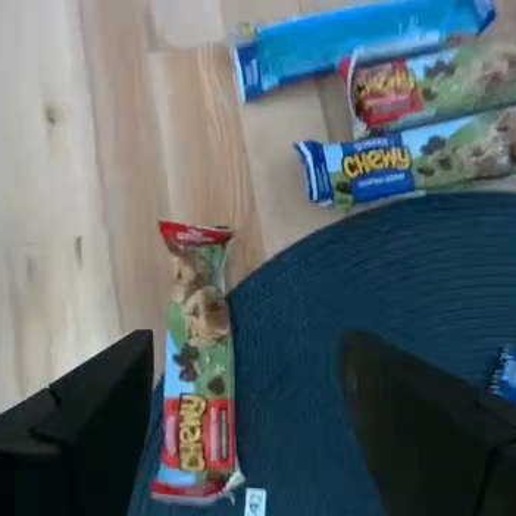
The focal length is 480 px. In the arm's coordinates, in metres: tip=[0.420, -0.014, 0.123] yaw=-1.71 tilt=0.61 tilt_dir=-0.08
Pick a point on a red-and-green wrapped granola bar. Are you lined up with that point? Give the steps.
Red-and-green wrapped granola bar: pixel (202, 360)
Spot straight below the gripper: (240, 376)
Error right in the image ≈ -0.017 m
Error up in the image ≈ 0.007 m
Image right, in the arm's axes = (cos(yaw), sin(yaw)) = (cos(-1.71), sin(-1.71)) = (-0.139, -0.990)
Image up, in the arm's axes = (-sin(yaw), cos(yaw)) = (0.990, -0.139)
Move = error right × image right + error up × image up = -0.017 × (-0.139, -0.990) + 0.007 × (0.990, -0.139) = (0.009, 0.016) m
Target = tip + move = (0.420, -0.014) + (0.009, 0.016) = (0.429, 0.002) m
Distance to move = √(0.009² + 0.016²) = 0.018 m
Lined up (within 0.02 m)? 0.018 < 0.02, so yes
